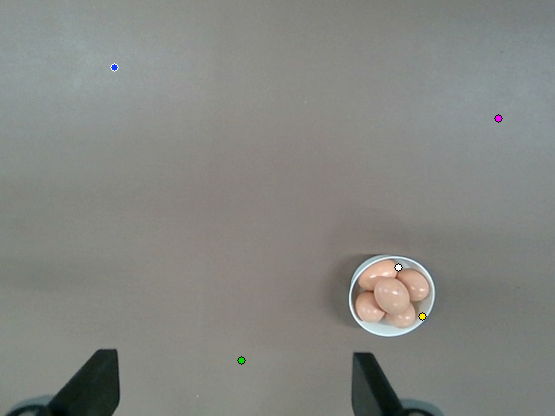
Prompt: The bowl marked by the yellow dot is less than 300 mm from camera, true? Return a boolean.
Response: false

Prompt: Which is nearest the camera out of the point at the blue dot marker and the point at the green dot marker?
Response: point at the blue dot marker

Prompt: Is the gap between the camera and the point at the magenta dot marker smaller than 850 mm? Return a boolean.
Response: true

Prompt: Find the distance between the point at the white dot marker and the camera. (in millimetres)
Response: 585

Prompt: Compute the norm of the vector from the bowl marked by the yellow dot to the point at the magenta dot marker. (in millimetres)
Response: 295

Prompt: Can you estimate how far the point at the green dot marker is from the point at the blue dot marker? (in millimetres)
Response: 469

